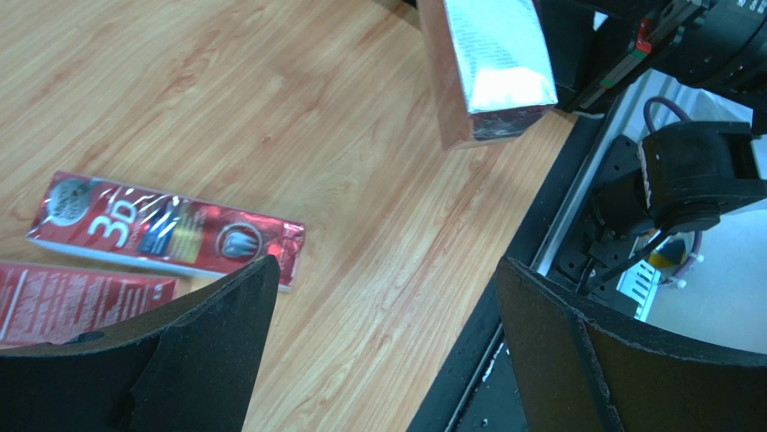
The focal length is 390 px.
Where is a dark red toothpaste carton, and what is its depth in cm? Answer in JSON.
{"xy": [108, 221], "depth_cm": 29.5}
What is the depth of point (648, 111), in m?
0.492
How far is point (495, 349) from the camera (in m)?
0.371
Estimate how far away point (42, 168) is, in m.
0.332
